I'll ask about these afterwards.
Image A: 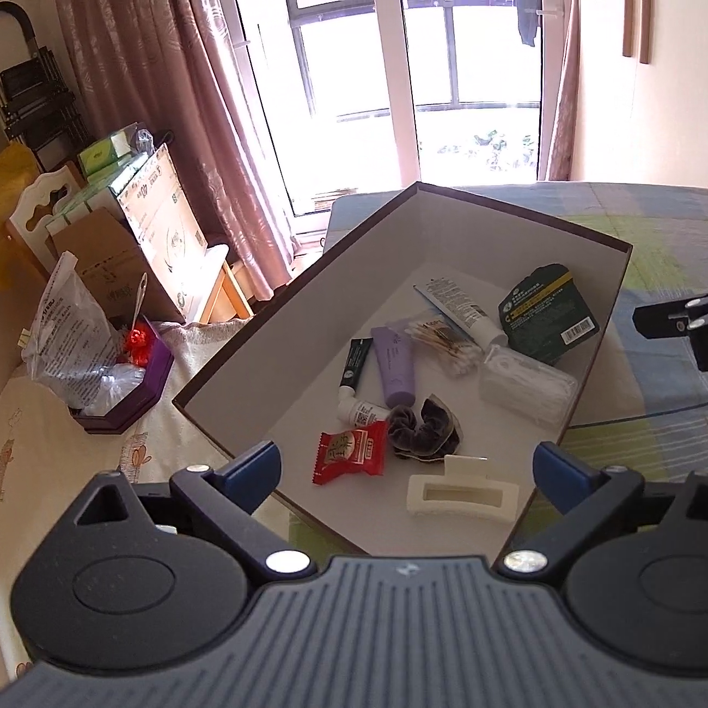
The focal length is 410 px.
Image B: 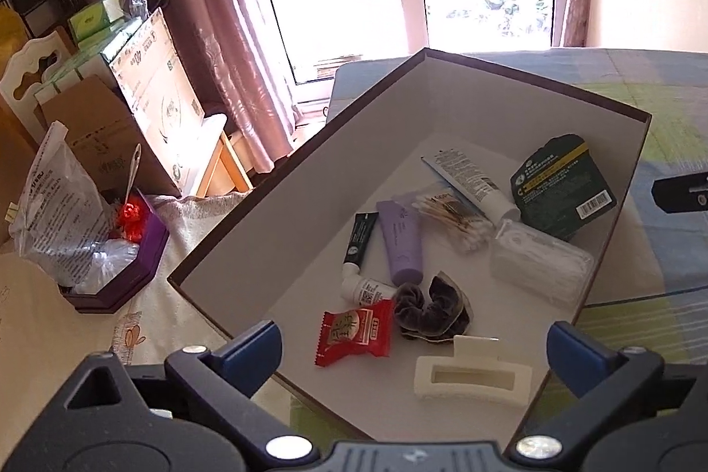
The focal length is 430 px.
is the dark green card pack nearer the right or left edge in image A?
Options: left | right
right
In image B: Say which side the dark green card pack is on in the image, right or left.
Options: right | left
right
